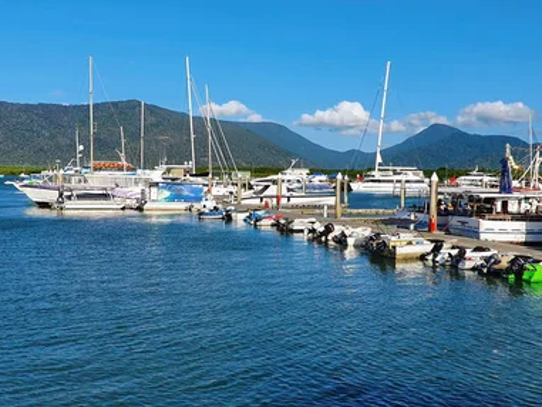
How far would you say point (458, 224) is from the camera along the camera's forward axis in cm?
5004

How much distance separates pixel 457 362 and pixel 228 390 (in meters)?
7.57

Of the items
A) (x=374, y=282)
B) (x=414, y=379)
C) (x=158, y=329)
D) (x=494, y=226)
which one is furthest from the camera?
(x=494, y=226)

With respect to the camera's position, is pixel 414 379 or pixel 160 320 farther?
pixel 160 320

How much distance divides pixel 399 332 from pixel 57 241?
3603 cm

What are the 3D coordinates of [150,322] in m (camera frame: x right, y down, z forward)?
(-4.63, 4.55, 25.97)

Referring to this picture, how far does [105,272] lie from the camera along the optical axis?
38.4m

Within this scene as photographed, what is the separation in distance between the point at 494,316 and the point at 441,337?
4421 mm

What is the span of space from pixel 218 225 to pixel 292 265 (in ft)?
94.3

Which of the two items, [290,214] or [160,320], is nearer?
[160,320]

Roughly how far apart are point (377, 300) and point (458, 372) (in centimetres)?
1055

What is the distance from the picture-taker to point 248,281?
35.9m

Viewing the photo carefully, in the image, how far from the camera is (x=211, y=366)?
20490 millimetres

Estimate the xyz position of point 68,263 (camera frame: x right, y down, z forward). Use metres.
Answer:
(-12.36, 3.70, 41.32)

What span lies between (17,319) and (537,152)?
52100 millimetres

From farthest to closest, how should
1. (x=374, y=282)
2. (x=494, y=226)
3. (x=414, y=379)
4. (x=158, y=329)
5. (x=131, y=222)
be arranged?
1. (x=131, y=222)
2. (x=494, y=226)
3. (x=374, y=282)
4. (x=158, y=329)
5. (x=414, y=379)

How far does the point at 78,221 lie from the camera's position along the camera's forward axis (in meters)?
73.3

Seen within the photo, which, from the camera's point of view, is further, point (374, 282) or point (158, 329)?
point (374, 282)

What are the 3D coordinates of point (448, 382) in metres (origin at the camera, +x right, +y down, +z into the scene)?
(5.01, 5.04, 19.50)

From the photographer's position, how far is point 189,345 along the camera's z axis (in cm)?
2284

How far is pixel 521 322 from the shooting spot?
88.0 ft

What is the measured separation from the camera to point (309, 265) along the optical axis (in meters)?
42.0

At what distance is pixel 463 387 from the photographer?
1906cm
